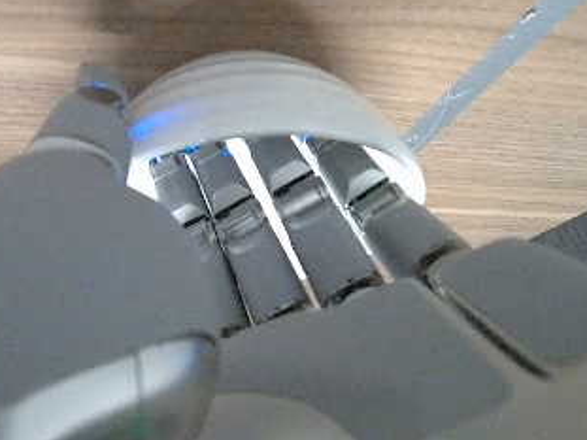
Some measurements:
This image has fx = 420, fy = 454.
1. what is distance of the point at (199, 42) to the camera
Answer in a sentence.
Looking through the camera, the point at (199, 42) is about 164mm away.
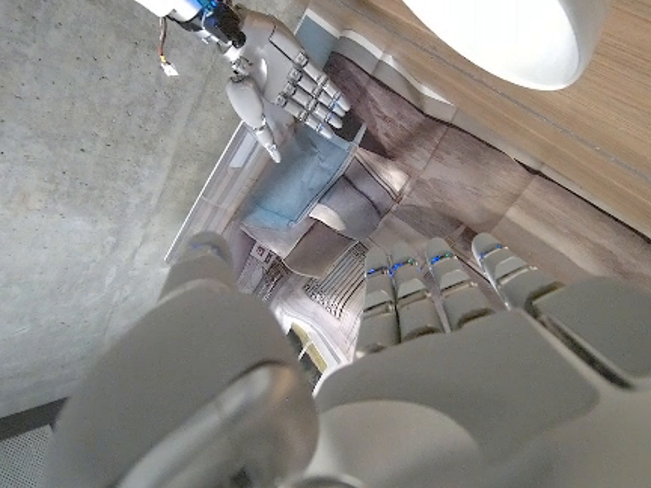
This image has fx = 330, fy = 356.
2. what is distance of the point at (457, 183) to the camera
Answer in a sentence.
Looking through the camera, the point at (457, 183) is about 752mm away.
